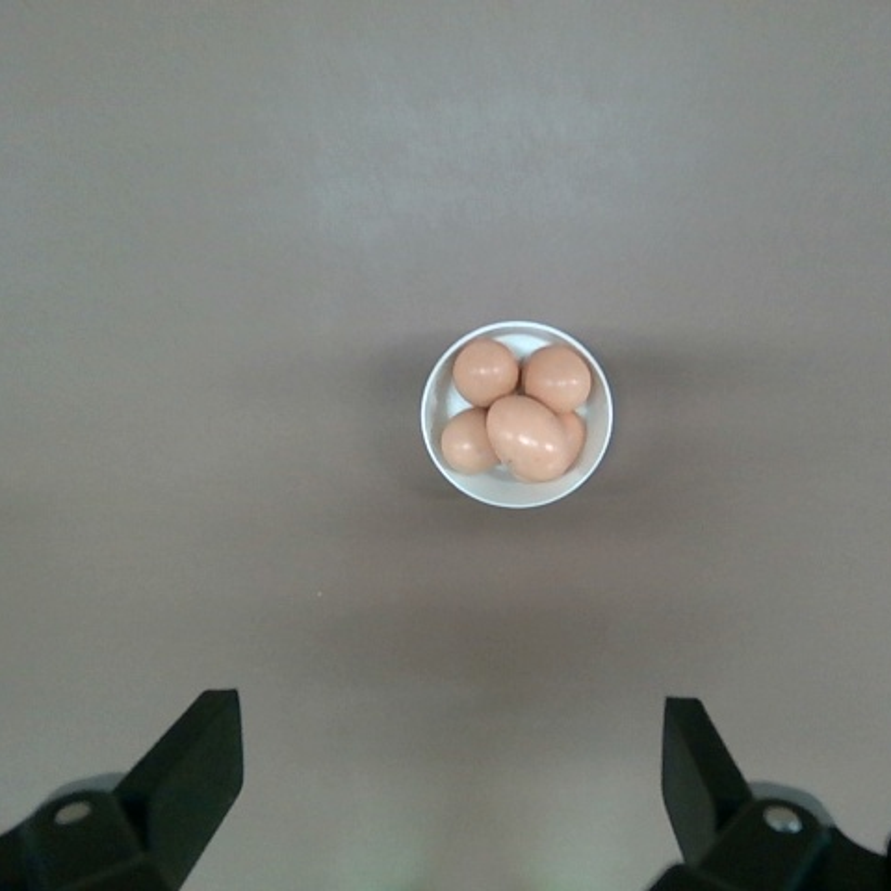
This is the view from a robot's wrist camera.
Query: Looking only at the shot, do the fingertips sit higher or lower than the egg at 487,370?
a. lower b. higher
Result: a
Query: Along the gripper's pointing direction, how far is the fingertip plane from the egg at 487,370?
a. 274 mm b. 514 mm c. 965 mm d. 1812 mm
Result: a
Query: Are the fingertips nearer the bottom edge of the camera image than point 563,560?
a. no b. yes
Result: b
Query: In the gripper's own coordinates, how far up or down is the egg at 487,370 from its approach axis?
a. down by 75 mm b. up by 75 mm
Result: b
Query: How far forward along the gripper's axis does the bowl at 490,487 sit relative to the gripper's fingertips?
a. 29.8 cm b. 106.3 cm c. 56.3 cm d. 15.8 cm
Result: a
